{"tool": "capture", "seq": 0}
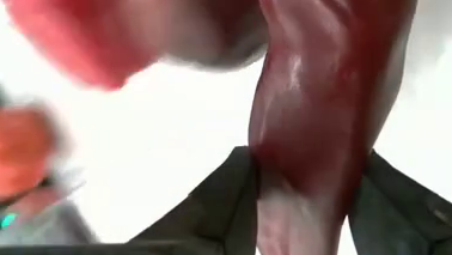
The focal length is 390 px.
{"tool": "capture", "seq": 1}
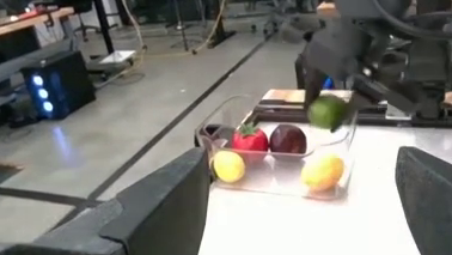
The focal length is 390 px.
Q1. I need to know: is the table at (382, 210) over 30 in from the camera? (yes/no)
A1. no

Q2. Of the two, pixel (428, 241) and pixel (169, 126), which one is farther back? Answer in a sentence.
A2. Out of pixel (428, 241) and pixel (169, 126), the one further from the camera is pixel (169, 126).

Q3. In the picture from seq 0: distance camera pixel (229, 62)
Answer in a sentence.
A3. From where the picture was taken, pixel (229, 62) is about 5.5 in away.

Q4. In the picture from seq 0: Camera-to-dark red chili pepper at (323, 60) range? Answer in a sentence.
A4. The dark red chili pepper at (323, 60) sits 2.9 in from the camera.

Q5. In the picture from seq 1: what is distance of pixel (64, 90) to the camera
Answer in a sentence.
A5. The depth of pixel (64, 90) is 134.8 in.

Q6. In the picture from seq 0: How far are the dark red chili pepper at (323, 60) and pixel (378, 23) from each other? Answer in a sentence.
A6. The direct distance between the dark red chili pepper at (323, 60) and pixel (378, 23) works out to 0.5 in.

